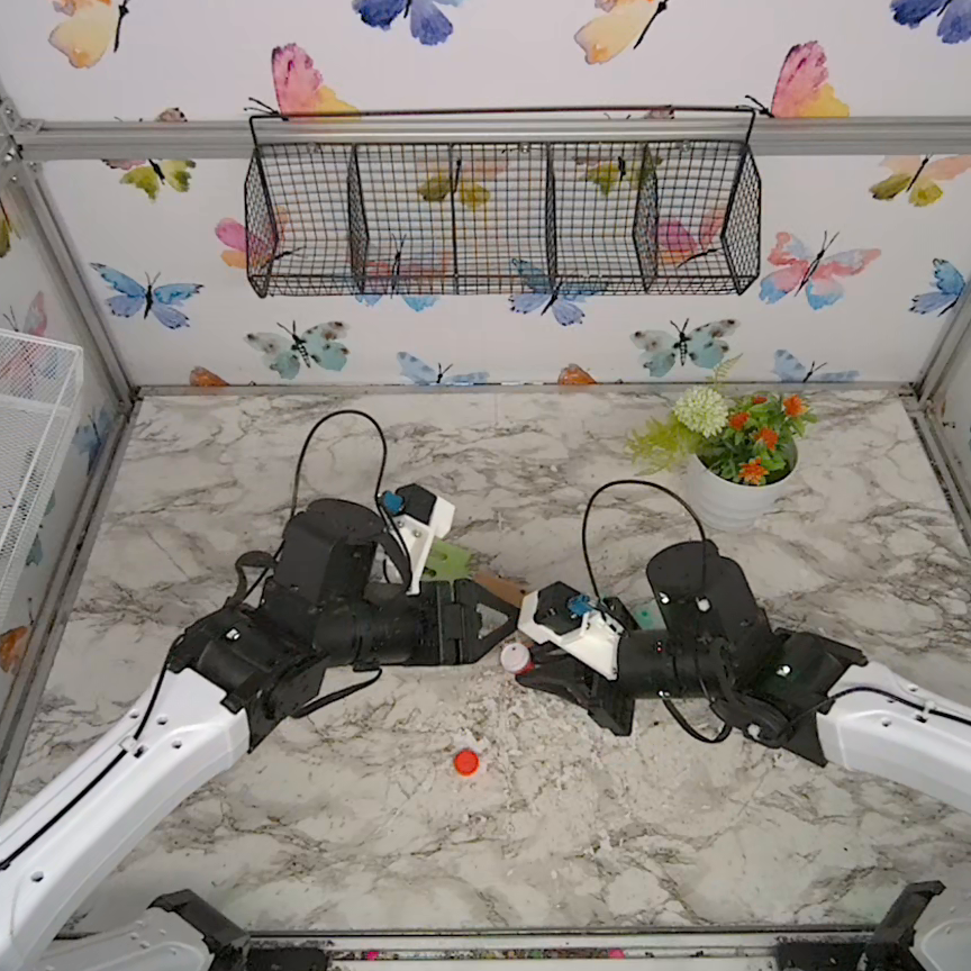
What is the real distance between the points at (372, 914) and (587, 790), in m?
0.241
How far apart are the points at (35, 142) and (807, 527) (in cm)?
102.4
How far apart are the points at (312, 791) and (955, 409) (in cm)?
102.8
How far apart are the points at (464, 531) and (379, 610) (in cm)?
43.9
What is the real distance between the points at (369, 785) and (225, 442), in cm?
53.4
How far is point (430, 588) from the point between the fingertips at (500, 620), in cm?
11.1
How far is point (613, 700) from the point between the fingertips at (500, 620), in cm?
11.9
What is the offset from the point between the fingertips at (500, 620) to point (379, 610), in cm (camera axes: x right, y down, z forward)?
-9.4, -2.5, -9.8
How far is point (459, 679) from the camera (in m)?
0.952
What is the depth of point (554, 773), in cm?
88.3
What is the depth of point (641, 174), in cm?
97.5
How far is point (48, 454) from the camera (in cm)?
70.7
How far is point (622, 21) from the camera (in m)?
0.882
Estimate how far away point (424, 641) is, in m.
0.662
